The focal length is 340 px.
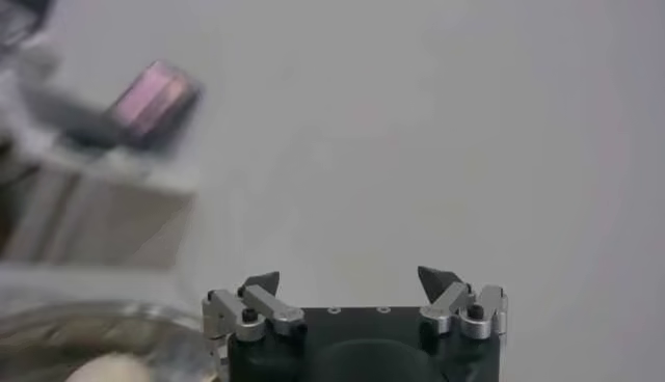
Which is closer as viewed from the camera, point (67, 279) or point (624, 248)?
point (624, 248)

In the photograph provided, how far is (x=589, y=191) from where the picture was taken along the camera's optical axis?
1.471 ft

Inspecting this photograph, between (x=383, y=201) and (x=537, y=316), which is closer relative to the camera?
(x=537, y=316)

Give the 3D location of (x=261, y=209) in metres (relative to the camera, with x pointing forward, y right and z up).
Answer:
(0.782, -0.168, -0.027)

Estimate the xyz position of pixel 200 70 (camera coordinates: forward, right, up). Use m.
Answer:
(1.084, -0.430, 0.405)

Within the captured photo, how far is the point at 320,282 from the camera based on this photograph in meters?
0.647

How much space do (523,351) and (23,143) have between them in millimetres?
917

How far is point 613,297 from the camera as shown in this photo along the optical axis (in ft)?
1.345

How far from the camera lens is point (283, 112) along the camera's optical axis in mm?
829

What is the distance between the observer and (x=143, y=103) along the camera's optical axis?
3.623 ft

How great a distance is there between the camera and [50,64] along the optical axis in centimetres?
142.1

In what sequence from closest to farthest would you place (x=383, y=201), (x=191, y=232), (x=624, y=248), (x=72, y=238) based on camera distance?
1. (x=624, y=248)
2. (x=383, y=201)
3. (x=191, y=232)
4. (x=72, y=238)

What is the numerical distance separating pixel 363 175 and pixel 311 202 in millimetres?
126

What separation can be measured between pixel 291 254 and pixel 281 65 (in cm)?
49.2

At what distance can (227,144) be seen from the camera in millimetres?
909

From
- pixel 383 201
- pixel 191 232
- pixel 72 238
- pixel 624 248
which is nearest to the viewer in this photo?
pixel 624 248

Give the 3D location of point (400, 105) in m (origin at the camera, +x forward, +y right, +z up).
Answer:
(0.653, 0.125, 0.175)

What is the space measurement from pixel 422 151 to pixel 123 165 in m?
0.663

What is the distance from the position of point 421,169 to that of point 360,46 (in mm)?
335

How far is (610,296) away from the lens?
16.21 inches

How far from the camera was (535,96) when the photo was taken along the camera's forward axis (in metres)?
0.510

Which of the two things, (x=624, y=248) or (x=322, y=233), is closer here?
(x=624, y=248)

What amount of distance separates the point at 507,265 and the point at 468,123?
0.235 meters
